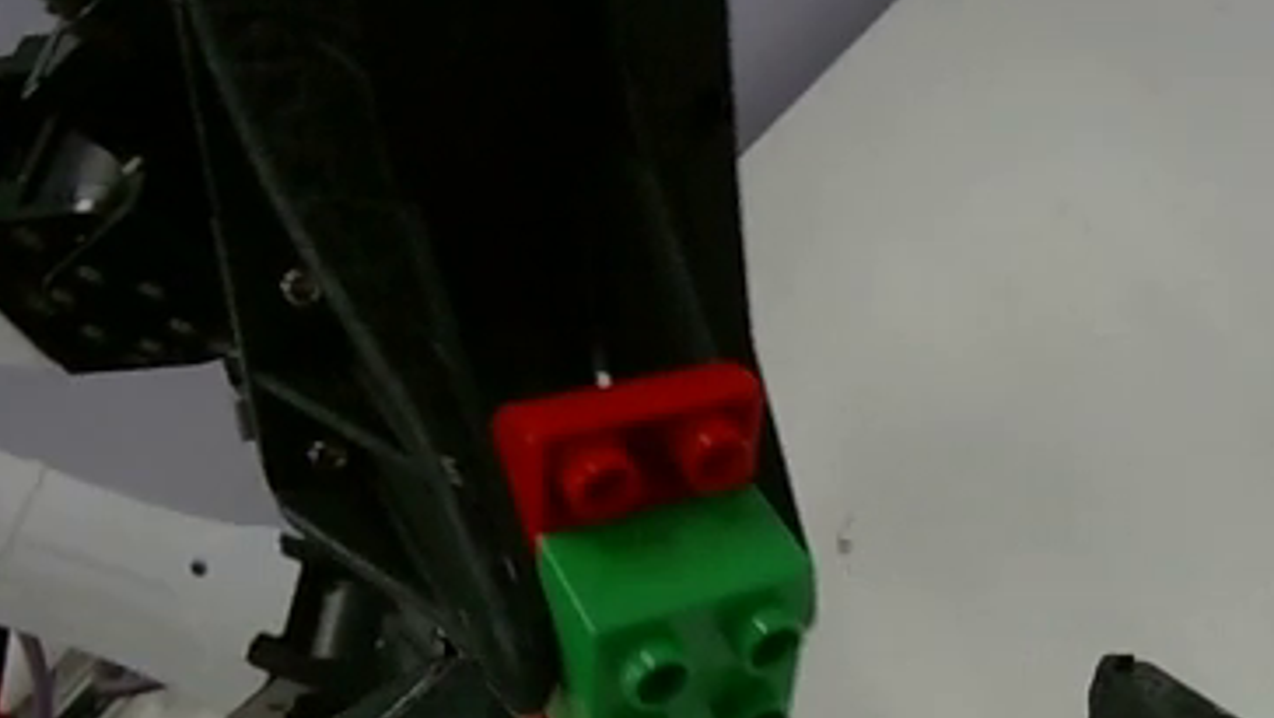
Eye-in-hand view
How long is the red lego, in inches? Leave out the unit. 1.4
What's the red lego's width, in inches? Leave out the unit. 0.7
